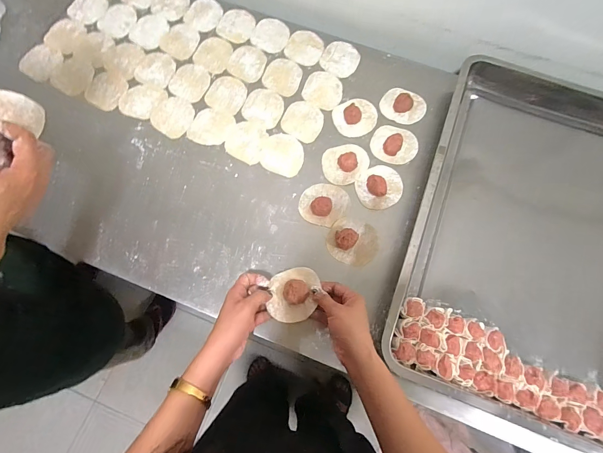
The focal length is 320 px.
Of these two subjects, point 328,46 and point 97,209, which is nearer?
point 97,209

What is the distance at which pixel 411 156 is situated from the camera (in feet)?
1.903

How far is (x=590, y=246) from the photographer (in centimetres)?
56.1

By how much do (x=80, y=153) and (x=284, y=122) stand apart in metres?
0.364

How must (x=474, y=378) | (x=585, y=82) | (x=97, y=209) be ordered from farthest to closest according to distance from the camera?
(x=585, y=82), (x=97, y=209), (x=474, y=378)

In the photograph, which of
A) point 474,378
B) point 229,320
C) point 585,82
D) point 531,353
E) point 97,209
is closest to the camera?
point 229,320

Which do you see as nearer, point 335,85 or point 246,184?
point 246,184

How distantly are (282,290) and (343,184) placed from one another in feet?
0.704

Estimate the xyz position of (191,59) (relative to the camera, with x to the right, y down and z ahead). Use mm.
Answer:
(-218, -333, 638)

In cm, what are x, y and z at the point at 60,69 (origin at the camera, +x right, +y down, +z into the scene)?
(-46.1, -30.0, 61.3)

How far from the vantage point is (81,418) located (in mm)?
1104

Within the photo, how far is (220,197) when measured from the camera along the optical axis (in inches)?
21.66

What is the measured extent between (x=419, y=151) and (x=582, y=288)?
35.3 centimetres

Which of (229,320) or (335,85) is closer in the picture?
(229,320)

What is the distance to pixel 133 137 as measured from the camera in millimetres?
578

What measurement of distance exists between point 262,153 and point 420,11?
1.813 feet

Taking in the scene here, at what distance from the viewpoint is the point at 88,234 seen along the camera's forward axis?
0.540 meters

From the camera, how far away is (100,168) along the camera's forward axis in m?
0.561

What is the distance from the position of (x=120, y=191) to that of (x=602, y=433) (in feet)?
2.588

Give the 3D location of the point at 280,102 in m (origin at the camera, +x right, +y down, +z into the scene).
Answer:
(-0.040, -0.236, 0.611)

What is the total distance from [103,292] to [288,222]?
49.5 cm

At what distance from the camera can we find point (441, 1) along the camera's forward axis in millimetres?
727

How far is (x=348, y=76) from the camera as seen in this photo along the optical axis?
24.97 inches
